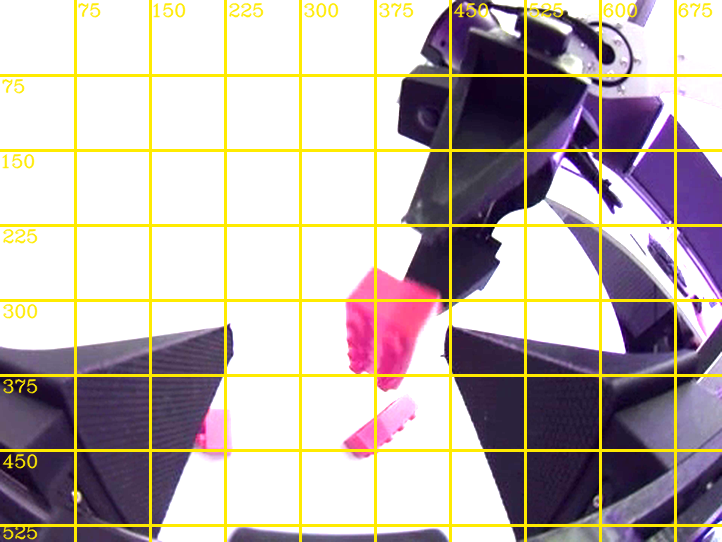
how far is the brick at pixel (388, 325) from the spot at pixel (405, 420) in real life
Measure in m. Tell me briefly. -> Roughly 0.185 m in a straight line.
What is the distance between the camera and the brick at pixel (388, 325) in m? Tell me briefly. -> Somewhere near 0.116 m.
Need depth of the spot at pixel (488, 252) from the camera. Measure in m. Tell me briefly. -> It's about 0.188 m away.
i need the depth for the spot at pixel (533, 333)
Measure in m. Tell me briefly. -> Its depth is about 0.438 m.
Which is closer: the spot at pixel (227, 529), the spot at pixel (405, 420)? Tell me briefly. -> The spot at pixel (227, 529), it seems.
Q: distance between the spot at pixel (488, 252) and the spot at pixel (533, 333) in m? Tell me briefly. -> roughly 0.320 m
